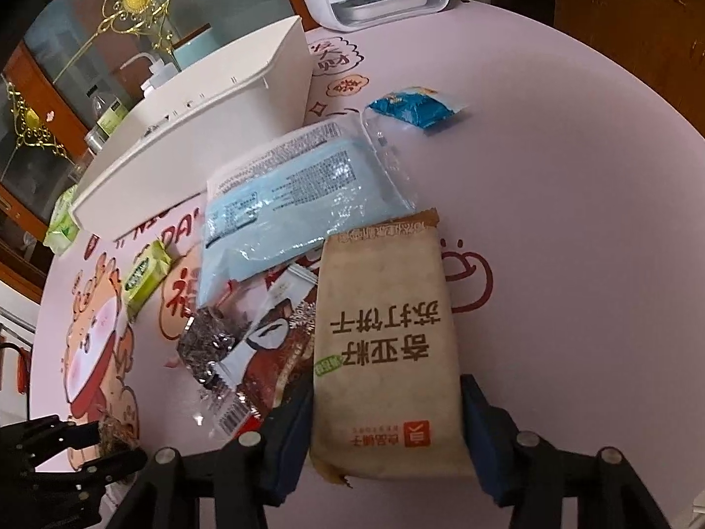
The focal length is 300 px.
Q1. Knock the green snack pouch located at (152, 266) into the tan packet located at (387, 417): which way does the tan packet located at (387, 417) go on camera, left or right?
A1. Right.

Q2. If the lens is focused on the tan packet located at (387, 417), should I tell the photographer to turn the focus farther or nearer to sharpen the green snack pouch?
A2. Farther.

Q3. Would it be a mistake to say the green snack pouch is farther from the camera than the tan packet located at (387, 417)?
A3. No.

Q4. To drag the green snack pouch toward the centre of the photo, which way should it be pulled, left or right?
A4. Right.

Q5. If a gradient fades the image to black at its bottom edge, which of the tan packet located at (387, 417) or the green snack pouch would be dimmed more?
A5. The tan packet.

